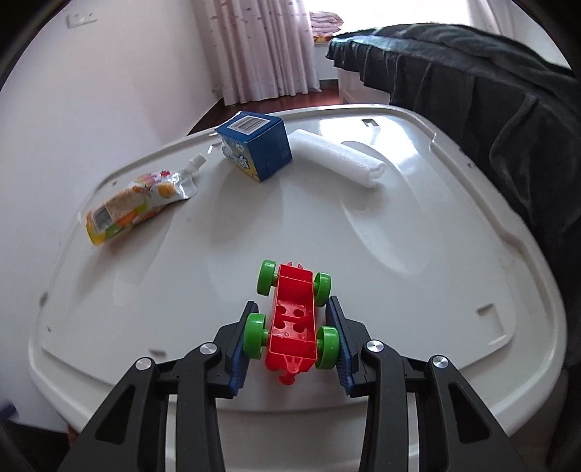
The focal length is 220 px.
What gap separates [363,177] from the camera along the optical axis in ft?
0.592

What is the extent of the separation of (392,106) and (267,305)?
0.368 m

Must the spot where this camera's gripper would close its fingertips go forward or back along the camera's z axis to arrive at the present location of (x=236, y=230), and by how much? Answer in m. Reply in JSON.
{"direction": "forward", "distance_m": 0.050}

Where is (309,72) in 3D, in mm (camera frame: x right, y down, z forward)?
(135, -1489, 1411)

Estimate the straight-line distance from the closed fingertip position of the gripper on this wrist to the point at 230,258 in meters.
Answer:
0.066

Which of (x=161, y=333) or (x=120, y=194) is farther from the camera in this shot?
(x=120, y=194)

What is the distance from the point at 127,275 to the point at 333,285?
0.187 m

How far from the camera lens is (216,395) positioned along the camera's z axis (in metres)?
0.063

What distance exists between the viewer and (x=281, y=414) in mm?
95

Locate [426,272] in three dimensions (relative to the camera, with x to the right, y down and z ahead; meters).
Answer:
(0.090, 0.014, 0.131)

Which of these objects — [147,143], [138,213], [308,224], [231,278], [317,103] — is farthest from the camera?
[317,103]

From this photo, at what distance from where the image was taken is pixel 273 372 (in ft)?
0.358

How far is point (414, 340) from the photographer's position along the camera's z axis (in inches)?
4.21

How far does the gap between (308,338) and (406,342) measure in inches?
2.35

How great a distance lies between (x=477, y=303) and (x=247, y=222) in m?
0.188

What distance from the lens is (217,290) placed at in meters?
0.147

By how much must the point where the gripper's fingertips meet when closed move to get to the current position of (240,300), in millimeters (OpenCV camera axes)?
(-35, -4, 11)

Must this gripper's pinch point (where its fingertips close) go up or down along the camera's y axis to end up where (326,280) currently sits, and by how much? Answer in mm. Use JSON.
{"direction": "up", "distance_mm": 21}

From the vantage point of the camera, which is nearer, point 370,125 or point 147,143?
point 370,125

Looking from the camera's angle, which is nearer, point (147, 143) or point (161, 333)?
point (161, 333)

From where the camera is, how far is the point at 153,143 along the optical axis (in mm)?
798

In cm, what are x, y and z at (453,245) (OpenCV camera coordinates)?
(12.2, -0.4, 13.8)

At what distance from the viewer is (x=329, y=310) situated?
0.108 m

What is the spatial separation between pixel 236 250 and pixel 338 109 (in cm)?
28.4

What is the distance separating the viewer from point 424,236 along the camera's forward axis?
0.148 metres

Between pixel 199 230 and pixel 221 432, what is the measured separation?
0.532ft

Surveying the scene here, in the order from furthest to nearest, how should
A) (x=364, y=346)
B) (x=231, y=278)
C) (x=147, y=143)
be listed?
(x=147, y=143), (x=231, y=278), (x=364, y=346)
